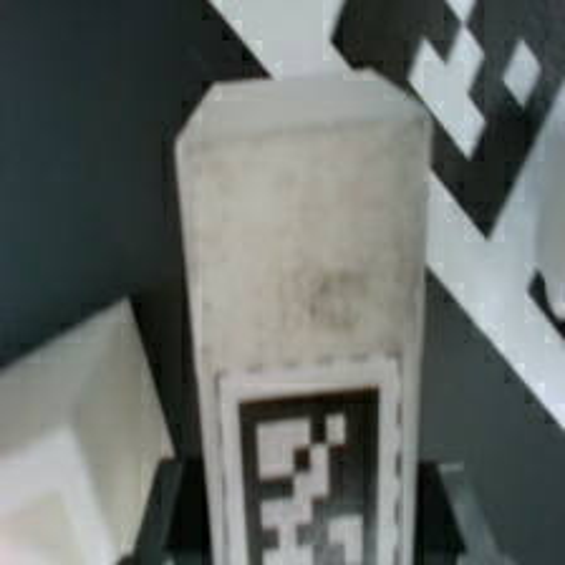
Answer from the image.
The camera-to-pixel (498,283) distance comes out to 10.3 centimetres.
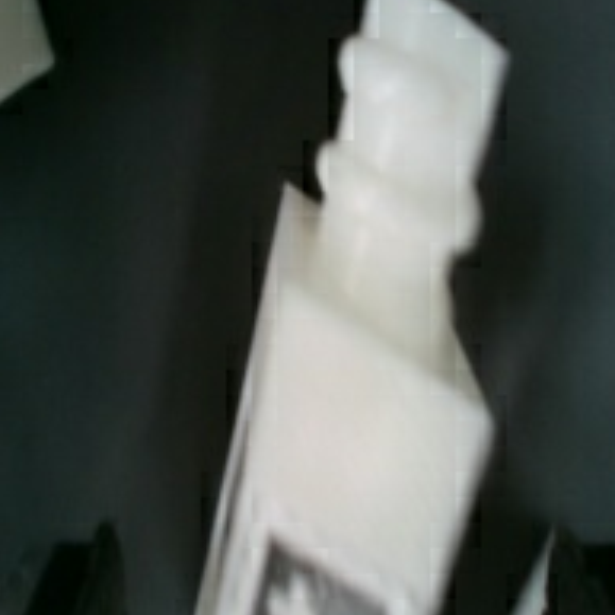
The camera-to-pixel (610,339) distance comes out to 10.1 centimetres.
